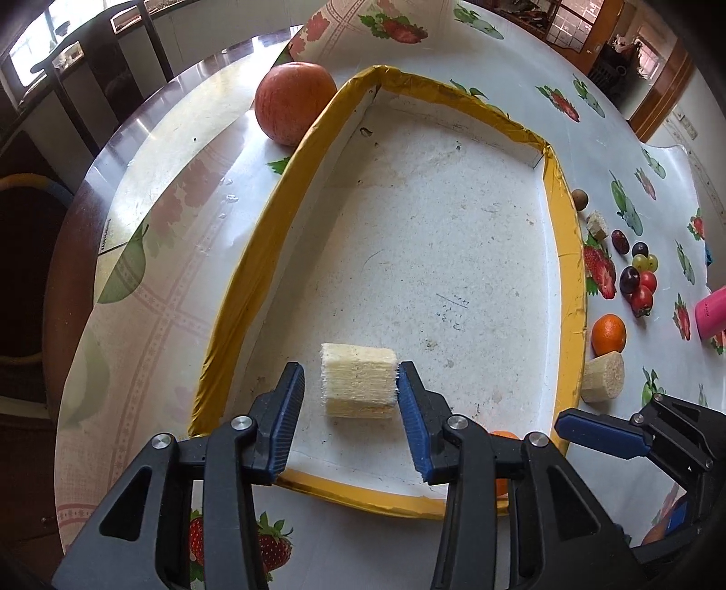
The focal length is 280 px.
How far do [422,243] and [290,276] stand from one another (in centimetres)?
8.7

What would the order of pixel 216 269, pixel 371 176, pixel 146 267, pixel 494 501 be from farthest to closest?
pixel 371 176, pixel 216 269, pixel 146 267, pixel 494 501

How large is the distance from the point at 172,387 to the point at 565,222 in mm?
286

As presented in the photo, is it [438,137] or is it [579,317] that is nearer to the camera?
[579,317]

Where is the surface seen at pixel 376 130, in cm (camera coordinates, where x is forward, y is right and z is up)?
(20.7, 2.4, 14.2)

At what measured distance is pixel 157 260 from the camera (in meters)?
0.134

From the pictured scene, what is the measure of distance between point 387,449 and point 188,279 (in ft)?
0.490

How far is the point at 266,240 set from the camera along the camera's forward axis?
0.127 m

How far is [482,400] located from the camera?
14.2cm

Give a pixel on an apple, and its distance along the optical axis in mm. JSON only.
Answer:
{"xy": [295, 102], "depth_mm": 159}

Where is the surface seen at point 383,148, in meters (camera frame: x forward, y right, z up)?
(0.202, 0.027, 0.120)

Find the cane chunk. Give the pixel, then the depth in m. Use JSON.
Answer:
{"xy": [358, 380], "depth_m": 0.115}

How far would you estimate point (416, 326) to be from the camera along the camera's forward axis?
0.512ft

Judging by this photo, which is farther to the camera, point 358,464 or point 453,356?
point 453,356

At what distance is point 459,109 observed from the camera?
202 millimetres

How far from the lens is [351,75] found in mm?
228

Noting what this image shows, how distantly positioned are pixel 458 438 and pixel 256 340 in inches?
4.45

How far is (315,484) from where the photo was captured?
0.295ft

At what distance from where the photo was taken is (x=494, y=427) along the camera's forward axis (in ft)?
0.448
